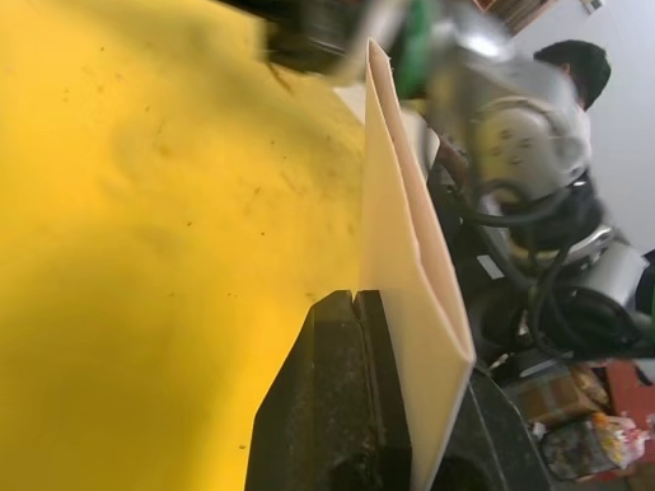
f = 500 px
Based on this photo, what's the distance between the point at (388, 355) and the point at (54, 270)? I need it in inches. 5.4in.
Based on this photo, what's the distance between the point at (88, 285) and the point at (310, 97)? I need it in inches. 10.8in.
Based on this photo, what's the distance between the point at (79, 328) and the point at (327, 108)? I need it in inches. 11.9in.
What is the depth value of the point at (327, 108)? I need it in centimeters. 41.3cm.
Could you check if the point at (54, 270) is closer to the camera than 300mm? Yes.
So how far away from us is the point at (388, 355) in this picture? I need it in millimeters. 68mm.
